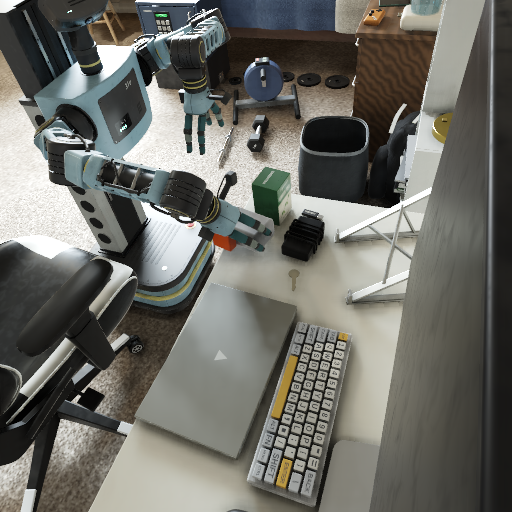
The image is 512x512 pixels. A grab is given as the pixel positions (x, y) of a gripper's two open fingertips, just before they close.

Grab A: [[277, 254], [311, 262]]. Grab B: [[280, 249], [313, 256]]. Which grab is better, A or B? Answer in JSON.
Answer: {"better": "B", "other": "off_balance"}

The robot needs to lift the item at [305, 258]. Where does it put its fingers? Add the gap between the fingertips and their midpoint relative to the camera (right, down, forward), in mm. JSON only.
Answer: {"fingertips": [[283, 238], [321, 244]], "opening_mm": 90, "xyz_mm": [106, -33, 962]}

